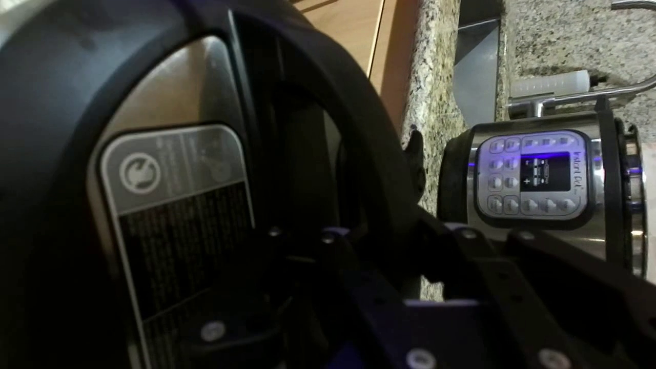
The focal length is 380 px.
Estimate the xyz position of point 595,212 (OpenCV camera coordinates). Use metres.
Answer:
(0.267, 0.028, 0.379)

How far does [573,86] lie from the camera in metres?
0.930

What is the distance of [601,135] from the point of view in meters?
0.399

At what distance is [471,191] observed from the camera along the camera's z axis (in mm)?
451

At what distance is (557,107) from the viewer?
95.7 cm

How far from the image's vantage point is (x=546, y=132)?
1.394ft

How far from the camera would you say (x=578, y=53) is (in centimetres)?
102.0

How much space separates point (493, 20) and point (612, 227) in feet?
2.806

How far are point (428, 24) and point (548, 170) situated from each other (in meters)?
0.253

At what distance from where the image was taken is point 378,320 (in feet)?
0.278

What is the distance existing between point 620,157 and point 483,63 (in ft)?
2.307

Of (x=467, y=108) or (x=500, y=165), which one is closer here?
(x=500, y=165)

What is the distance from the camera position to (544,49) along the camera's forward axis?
3.540 feet

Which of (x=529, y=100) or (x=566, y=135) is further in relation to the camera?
(x=529, y=100)

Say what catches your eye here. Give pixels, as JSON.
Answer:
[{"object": "lid", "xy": [189, 154]}]

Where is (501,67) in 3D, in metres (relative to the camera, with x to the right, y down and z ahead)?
(0.447, -0.308, 0.984)

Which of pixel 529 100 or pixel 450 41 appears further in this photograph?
pixel 529 100
